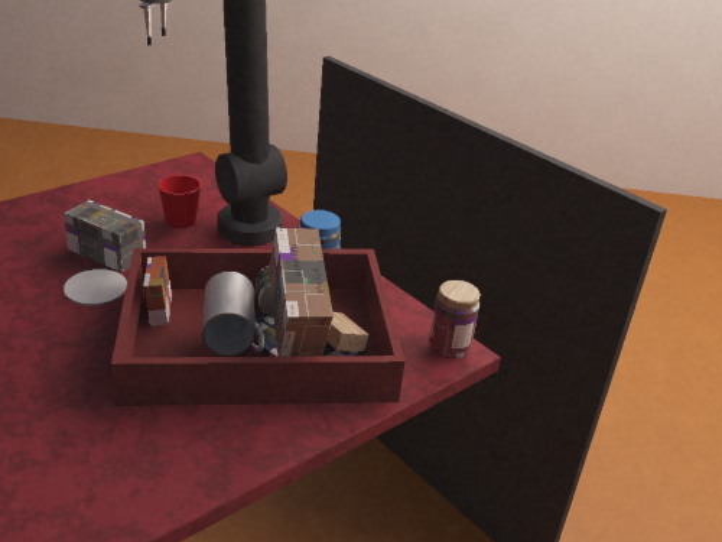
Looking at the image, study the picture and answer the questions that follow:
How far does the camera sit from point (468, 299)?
123.2 cm

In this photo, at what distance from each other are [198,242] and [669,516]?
1.433 metres

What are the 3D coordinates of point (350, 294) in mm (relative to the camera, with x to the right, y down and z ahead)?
(-19, 40, 1406)

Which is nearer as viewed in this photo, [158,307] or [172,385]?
[172,385]

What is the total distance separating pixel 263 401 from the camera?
1.154m

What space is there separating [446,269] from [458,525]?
66.4 cm

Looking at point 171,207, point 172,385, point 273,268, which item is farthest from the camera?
point 171,207

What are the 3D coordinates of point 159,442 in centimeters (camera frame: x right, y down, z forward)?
(-26.7, 22.7, 107.4)

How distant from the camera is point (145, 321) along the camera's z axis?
1.288 meters

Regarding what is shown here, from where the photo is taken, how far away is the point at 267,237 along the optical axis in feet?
4.978

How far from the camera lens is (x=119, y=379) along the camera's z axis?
3.610ft

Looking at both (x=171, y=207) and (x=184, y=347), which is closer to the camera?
(x=184, y=347)

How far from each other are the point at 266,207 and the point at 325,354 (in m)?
0.389

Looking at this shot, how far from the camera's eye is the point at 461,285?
1.264 metres

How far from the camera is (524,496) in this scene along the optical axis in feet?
6.204

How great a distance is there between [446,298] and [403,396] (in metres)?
0.159

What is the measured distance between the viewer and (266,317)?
1.307 meters
